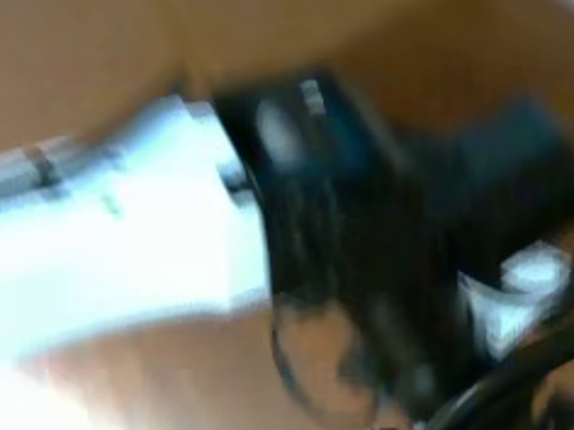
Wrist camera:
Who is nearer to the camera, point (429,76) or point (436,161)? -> point (436,161)
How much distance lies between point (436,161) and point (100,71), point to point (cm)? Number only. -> 65.1
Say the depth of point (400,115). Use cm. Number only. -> 88.9
